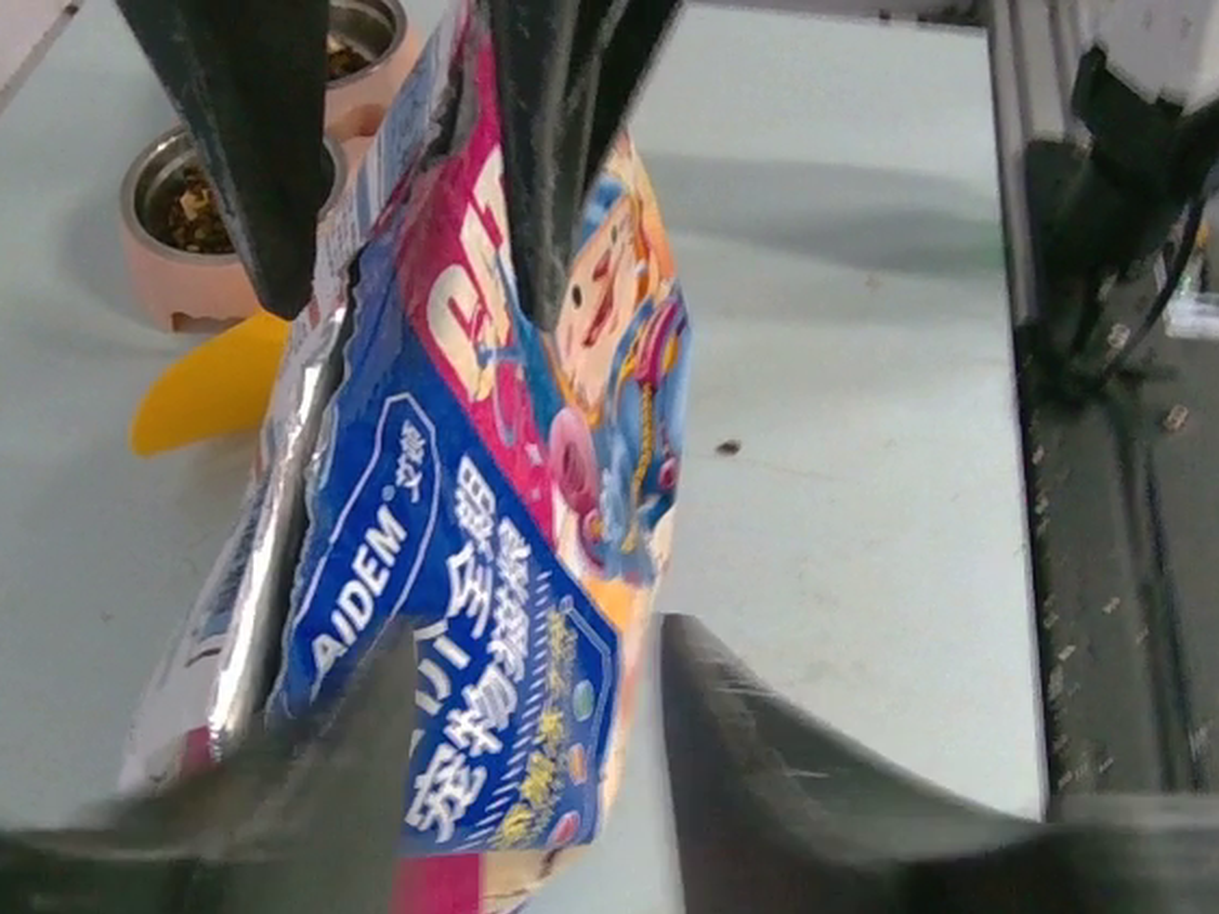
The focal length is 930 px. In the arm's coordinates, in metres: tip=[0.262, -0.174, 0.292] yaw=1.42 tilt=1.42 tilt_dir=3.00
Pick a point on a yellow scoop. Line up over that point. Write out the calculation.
Yellow scoop: pixel (206, 399)
Going straight down, the gripper lands at: (560, 816)
Error right in the image ≈ -0.184 m
Error up in the image ≈ 0.237 m
Image right, in the arm's axes = (cos(yaw), sin(yaw)) = (cos(1.42), sin(1.42)) = (0.150, 0.989)
Image up, in the arm's axes = (-sin(yaw), cos(yaw)) = (-0.989, 0.150)
Move = error right * image right + error up * image up = -0.184 * (0.150, 0.989) + 0.237 * (-0.989, 0.150) = (-0.262, -0.146) m
New position = tip + move = (0.262, -0.174) + (-0.262, -0.146) = (0.000, -0.320) m
Length of the move = sqrt((-0.262)^2 + (-0.146)^2) = 0.300 m
Lined up already (within 0.02 m)? 0.300 >= 0.02, so no
